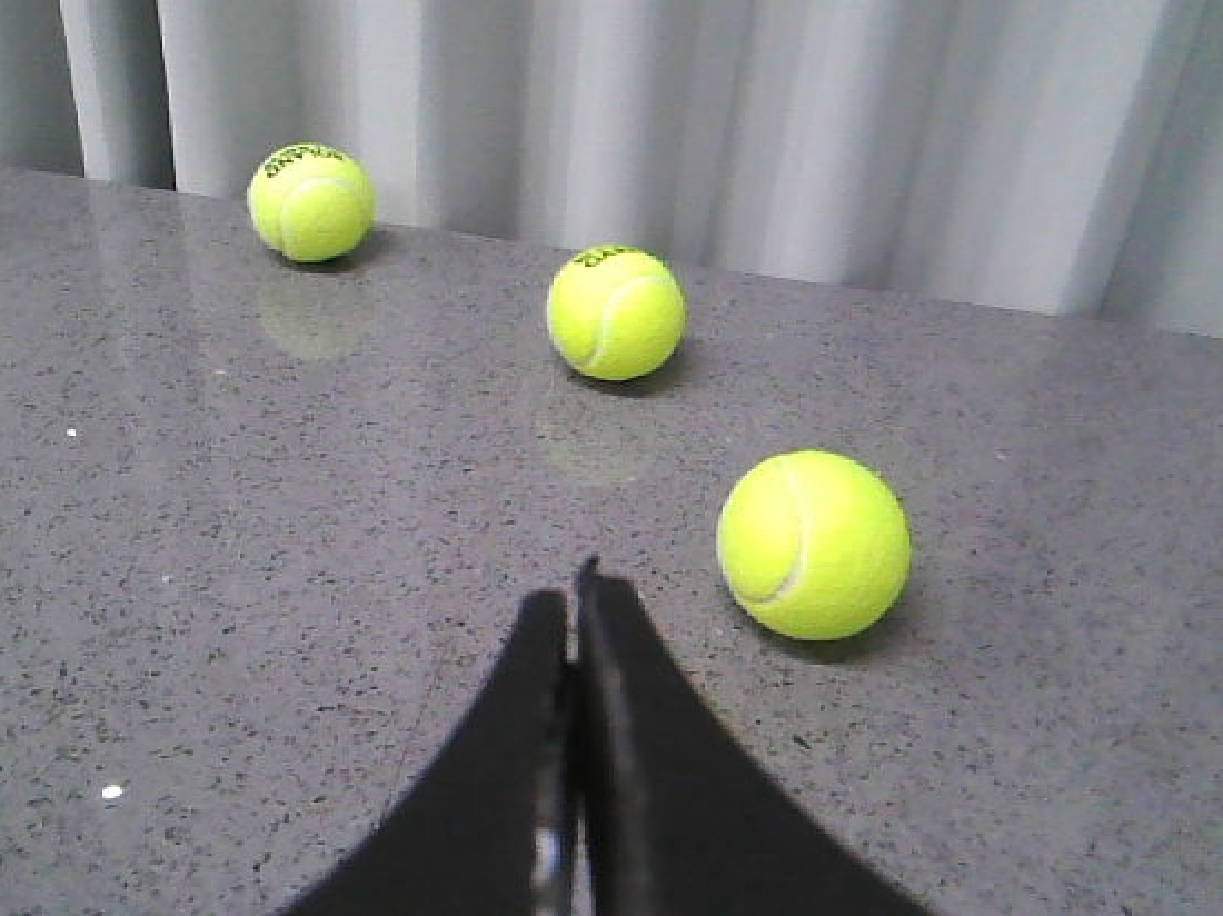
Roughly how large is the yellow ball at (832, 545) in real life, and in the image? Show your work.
Actual span: about 6.6 cm
Opposite edges: (717, 545), (908, 545)
Apparent span = 908 - 717 = 191 px
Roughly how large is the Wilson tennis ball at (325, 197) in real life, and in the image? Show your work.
Actual span: about 6.9 cm
Opposite edges: (251, 217), (372, 186)
Apparent span = sqrt((372 - 251)^2 + (217 - 186)^2) = 125 px
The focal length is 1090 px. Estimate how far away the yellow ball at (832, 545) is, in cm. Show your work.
Distance = focal length * actual span / apparent span = 1090 * 6.6 / 191 = 37.7 cm
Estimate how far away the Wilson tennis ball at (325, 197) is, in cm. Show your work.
Distance = focal length * actual span / apparent span = 1090 * 6.9 / 125 = 60.2 cm
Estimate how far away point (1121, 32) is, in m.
0.576
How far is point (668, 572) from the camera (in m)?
0.427
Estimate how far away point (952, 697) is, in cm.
38.2
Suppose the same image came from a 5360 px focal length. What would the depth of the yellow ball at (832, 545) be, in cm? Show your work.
Distance = focal length * actual span / apparent span = 5360 * 6.6 / 191 = 185.2 cm
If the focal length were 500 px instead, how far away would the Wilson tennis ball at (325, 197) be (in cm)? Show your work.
Distance = focal length * actual span / apparent span = 500 * 6.9 / 125 = 27.6 cm
